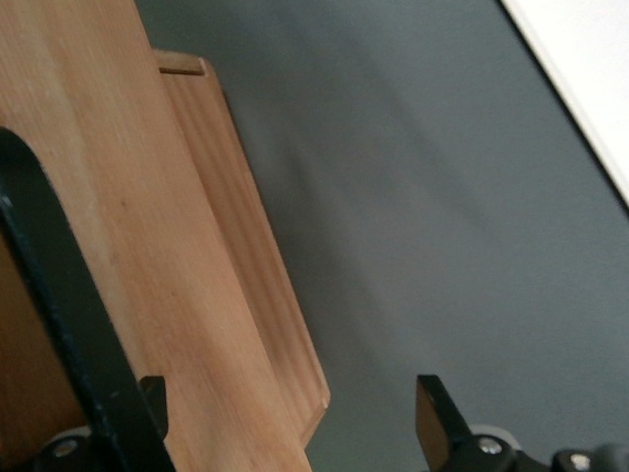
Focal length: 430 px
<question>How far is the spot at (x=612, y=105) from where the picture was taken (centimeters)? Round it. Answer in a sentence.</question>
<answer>The z-distance from the camera to the spot at (x=612, y=105) is 27 cm.</answer>
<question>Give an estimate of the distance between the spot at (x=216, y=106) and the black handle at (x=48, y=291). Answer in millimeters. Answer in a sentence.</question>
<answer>As the crow flies, the spot at (x=216, y=106) to the black handle at (x=48, y=291) is 311 mm.</answer>
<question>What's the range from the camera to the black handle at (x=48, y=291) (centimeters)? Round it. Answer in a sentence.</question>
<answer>The distance between the lens and the black handle at (x=48, y=291) is 8 cm.</answer>
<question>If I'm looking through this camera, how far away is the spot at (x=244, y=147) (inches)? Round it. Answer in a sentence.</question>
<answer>The camera sees the spot at (x=244, y=147) at a depth of 15 in.</answer>
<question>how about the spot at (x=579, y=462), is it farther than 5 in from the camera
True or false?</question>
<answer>False.</answer>
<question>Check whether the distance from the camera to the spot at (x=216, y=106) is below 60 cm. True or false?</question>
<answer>True.</answer>
